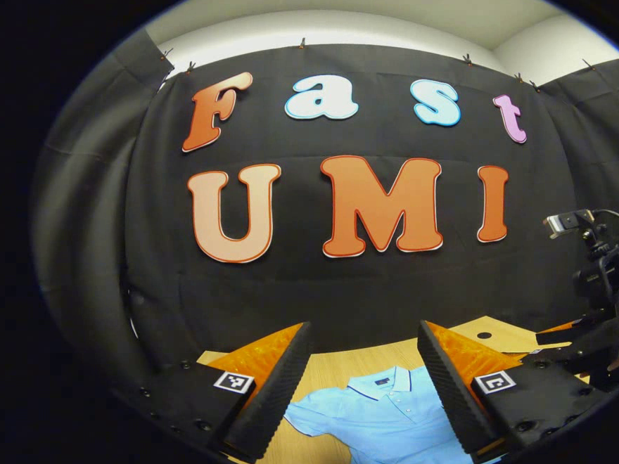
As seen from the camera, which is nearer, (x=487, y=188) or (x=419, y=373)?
(x=419, y=373)

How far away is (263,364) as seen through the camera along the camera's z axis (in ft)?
0.316

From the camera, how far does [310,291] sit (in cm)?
64.6

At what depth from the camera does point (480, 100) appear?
597mm

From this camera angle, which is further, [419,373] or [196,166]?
[196,166]

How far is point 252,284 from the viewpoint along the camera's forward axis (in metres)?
0.652

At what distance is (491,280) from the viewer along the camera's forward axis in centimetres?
62.4

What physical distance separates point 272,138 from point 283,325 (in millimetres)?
657

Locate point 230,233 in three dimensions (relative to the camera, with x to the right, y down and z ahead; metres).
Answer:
(-0.242, 0.004, 0.654)

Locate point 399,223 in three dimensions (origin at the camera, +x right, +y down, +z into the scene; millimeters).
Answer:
(265, -27, 625)

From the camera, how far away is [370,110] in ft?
2.080

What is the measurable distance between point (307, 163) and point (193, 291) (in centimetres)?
59.1

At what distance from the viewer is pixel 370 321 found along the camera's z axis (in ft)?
2.120

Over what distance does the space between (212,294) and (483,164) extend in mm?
1073

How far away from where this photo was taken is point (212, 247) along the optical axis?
0.655 metres

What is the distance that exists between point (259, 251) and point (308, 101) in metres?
0.567

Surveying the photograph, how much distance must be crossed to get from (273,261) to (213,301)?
10.44 inches

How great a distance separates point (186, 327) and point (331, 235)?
0.641 meters

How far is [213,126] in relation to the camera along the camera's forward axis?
0.660 m

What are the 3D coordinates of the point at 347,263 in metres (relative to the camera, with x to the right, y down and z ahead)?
(0.107, 0.103, 0.640)

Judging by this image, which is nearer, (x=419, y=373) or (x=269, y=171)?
(x=419, y=373)
